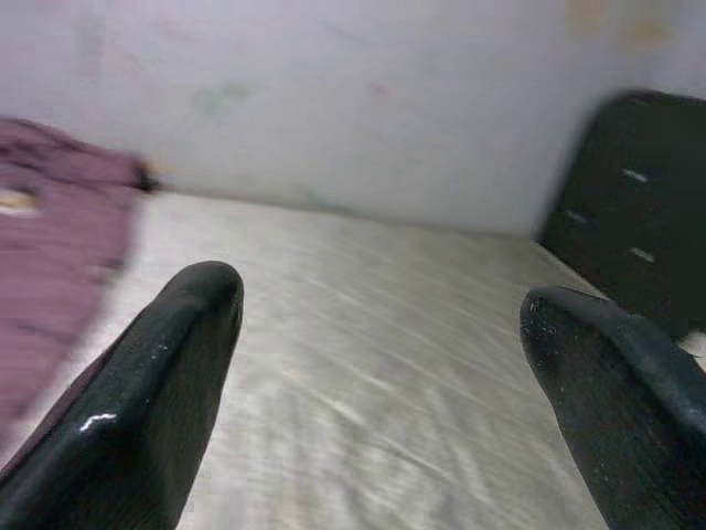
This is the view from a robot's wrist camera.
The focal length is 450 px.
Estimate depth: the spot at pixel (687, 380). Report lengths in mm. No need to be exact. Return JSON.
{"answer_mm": 62}
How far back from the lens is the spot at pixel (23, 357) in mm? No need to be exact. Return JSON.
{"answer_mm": 584}
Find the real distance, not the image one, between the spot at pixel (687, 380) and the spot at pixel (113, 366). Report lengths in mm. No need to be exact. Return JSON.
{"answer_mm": 81}
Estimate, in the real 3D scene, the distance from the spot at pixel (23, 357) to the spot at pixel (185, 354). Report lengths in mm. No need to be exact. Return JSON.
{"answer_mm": 665}
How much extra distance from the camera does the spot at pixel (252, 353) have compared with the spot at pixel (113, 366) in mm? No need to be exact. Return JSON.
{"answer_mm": 657}
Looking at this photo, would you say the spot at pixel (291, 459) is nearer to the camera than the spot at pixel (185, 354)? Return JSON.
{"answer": false}
